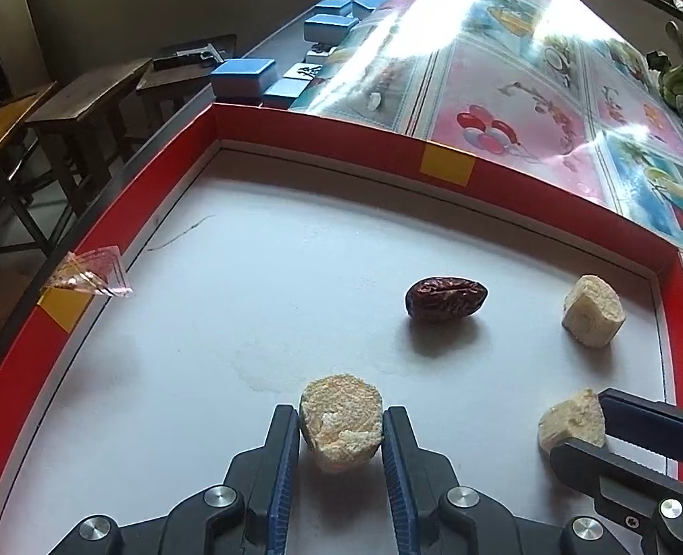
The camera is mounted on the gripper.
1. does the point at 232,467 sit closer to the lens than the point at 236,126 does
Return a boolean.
True
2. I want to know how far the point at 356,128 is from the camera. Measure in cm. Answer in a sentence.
Along the camera's viewing axis, the point at 356,128 is 19.3 cm out.
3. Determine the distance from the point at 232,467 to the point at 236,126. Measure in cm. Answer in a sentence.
From the point at 232,467 to the point at 236,126 it is 17.6 cm.
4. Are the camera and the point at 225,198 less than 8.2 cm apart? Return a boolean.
False
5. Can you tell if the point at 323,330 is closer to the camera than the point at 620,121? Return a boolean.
True
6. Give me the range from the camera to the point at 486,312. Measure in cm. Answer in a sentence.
In this image, the depth of the point at 486,312 is roughly 16.4 cm.
